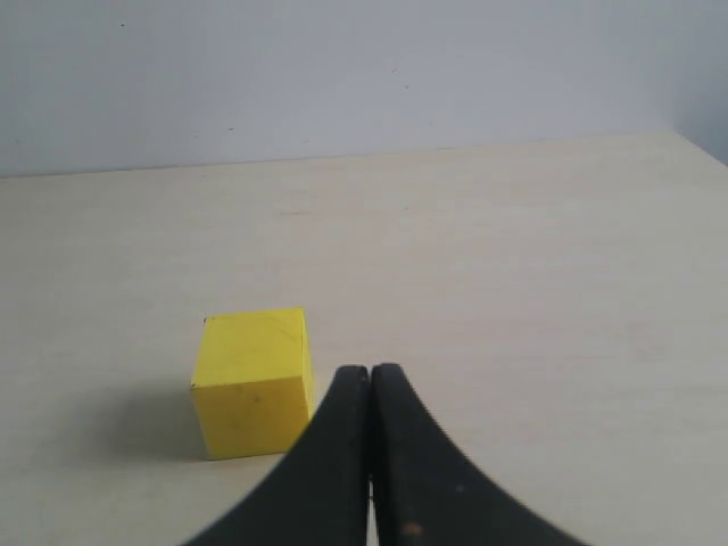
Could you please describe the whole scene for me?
A plain yellow block sits on a pale, wood-like surface, with a light wall behind it. The dark tips of a gripper reach in from the bottom of the photo. The rest of the surface looks clear.
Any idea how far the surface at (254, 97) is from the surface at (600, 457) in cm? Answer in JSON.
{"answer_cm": 49.3}
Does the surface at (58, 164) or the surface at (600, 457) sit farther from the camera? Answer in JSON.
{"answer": "surface at (58, 164)"}
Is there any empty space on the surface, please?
Yes, most of the surface is empty.
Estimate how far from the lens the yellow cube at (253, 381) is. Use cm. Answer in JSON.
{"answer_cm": 28.4}
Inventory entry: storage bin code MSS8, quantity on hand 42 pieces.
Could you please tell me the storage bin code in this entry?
The storage bin code is MSS8.
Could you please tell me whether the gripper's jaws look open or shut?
Shut, or very nearly so.
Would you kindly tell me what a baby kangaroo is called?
A baby kangaroo is called a joey.
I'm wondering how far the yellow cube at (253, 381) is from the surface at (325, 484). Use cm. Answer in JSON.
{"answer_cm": 21.9}
